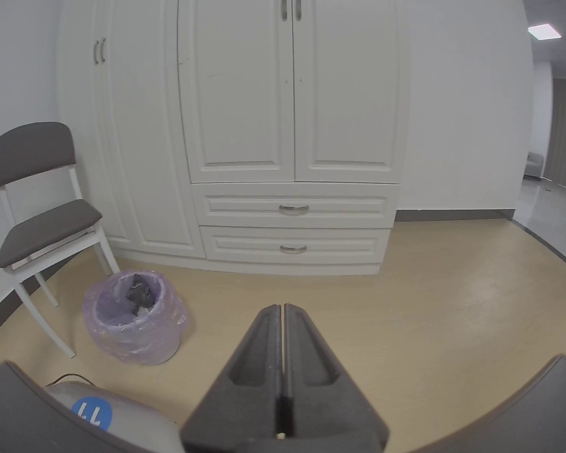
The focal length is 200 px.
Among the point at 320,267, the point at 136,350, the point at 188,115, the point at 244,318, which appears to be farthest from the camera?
the point at 320,267

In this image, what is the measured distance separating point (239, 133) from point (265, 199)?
9.87 inches

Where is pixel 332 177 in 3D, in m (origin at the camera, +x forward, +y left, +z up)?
(0.682, -0.175, 0.169)

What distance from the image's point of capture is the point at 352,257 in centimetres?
84.6

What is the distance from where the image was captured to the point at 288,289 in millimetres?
852

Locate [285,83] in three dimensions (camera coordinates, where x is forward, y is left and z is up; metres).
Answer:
(0.538, -0.008, 0.445)

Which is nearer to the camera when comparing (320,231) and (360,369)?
(360,369)

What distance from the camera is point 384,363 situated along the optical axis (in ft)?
1.771

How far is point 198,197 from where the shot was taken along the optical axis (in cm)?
74.9

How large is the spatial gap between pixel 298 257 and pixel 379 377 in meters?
0.533

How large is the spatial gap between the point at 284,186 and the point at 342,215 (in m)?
0.243

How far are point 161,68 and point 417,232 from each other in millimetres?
1618

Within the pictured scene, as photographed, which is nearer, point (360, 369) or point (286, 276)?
point (360, 369)

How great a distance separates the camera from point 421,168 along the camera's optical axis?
114.4cm

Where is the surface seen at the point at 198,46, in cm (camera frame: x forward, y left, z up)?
(47.5, 28.3, 58.7)

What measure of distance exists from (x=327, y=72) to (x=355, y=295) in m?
0.836

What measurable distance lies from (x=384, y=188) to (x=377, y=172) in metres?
0.069

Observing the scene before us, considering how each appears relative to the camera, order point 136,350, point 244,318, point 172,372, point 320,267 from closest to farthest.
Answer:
point 136,350
point 172,372
point 244,318
point 320,267

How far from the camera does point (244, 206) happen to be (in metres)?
0.752

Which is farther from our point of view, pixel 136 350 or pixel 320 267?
pixel 320 267

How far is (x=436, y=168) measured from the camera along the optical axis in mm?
1134

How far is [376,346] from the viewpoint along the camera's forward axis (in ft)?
1.953

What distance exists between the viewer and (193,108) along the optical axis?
22.95 inches
